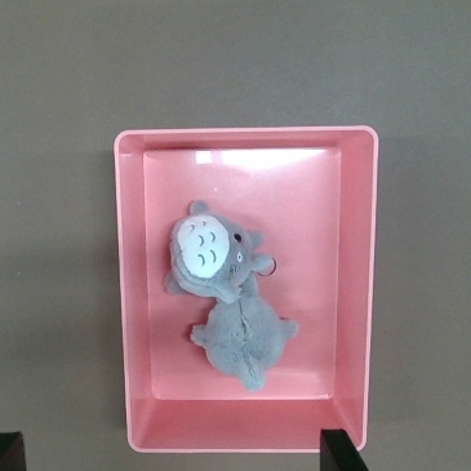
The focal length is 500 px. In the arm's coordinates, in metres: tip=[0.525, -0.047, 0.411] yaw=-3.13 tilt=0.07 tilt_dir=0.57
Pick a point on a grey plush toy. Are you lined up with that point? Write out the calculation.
Grey plush toy: at (216, 258)
Where the gripper would land: (211, 266)
Offset right in the image: about 0.005 m
Offset up in the image: about 0.007 m
Image right, in the arm's axes = (cos(yaw), sin(yaw)) = (cos(-3.13), sin(-3.13)) = (-1.000, -0.012)
Image up, in the arm's axes = (-sin(yaw), cos(yaw)) = (0.012, -1.000)
Move = offset right * image right + offset up * image up = 0.005 * (-1.000, -0.012) + 0.007 * (0.012, -1.000) = (-0.005, -0.007) m
Goal = tip + move = (0.525, -0.047) + (-0.005, -0.007) = (0.520, -0.054) m
Length of the move = sqrt((-0.005)^2 + (-0.007)^2) = 0.009 m
Lined up (within 0.02 m)? 0.009 < 0.02, so yes
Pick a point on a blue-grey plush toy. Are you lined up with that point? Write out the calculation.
Blue-grey plush toy: at (244, 338)
Where the gripper would land: (211, 266)
Offset right in the image: about 0.033 m
Offset up in the image: about -0.078 m
Image right, in the arm's axes = (cos(yaw), sin(yaw)) = (cos(-3.13), sin(-3.13)) = (-1.000, -0.012)
Image up, in the arm's axes = (-sin(yaw), cos(yaw)) = (0.012, -1.000)
Move = offset right * image right + offset up * image up = 0.033 * (-1.000, -0.012) + (-0.078) * (0.012, -1.000) = (-0.034, 0.078) m
Goal = tip + move = (0.525, -0.047) + (-0.034, 0.078) = (0.491, 0.031) m
Length of the move = sqrt((-0.034)^2 + 0.078^2) = 0.085 m
Lined up (within 0.02 m)? 0.085 >= 0.02, so no
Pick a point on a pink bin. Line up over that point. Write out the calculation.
Pink bin: at (298, 185)
Where the gripper would land: (211, 266)
Offset right in the image: about 0.095 m
Offset up in the image: about 0.077 m
Image right, in the arm's axes = (cos(yaw), sin(yaw)) = (cos(-3.13), sin(-3.13)) = (-1.000, -0.012)
Image up, in the arm's axes = (-sin(yaw), cos(yaw)) = (0.012, -1.000)
Move = offset right * image right + offset up * image up = 0.095 * (-1.000, -0.012) + 0.077 * (0.012, -1.000) = (-0.094, -0.078) m
Goal = tip + move = (0.525, -0.047) + (-0.094, -0.078) = (0.431, -0.125) m
Length of the move = sqrt((-0.094)^2 + (-0.078)^2) = 0.122 m
Lined up before moving (within 0.02 m)? 0.122 >= 0.02, so no
